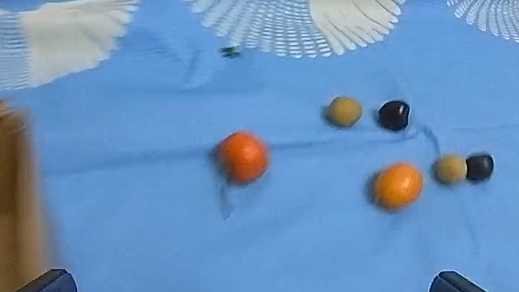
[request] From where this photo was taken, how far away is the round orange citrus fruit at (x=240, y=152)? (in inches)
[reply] It's roughly 16.1 inches from the lens.
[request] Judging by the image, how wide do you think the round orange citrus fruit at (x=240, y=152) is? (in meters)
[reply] Probably around 0.036 meters.
